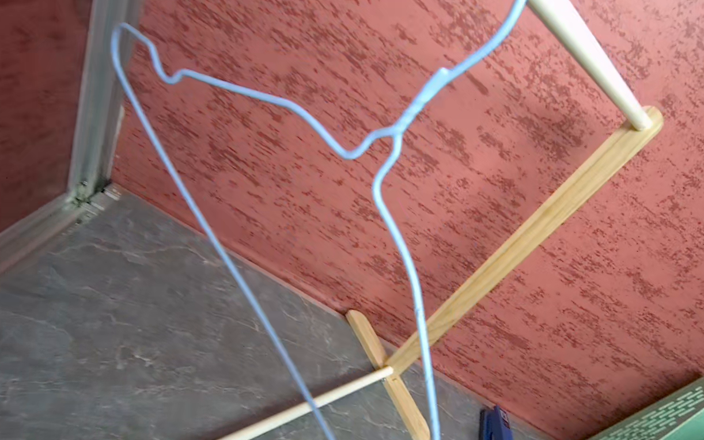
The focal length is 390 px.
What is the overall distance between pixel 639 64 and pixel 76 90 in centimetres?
64.4

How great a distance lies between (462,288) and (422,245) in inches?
4.12

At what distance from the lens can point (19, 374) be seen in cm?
36.9

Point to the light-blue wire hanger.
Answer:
[398,135]

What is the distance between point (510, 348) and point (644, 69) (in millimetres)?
425

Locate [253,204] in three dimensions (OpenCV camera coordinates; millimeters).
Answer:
(-143, -18, 598)

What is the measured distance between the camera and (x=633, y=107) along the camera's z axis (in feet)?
1.00

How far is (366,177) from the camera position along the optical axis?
0.54m

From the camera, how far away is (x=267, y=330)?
0.54 metres

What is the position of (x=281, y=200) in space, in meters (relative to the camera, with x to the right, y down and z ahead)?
(-0.101, -0.023, 0.587)

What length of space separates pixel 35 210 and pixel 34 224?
30mm

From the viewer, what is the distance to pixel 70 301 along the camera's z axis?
1.441 feet

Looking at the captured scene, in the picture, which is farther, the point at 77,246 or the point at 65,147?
the point at 65,147

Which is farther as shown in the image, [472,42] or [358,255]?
[358,255]

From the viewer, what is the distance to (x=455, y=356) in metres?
0.66

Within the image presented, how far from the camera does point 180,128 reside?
0.56m

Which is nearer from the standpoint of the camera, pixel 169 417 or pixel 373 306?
pixel 169 417

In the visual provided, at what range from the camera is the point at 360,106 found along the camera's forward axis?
1.645 feet
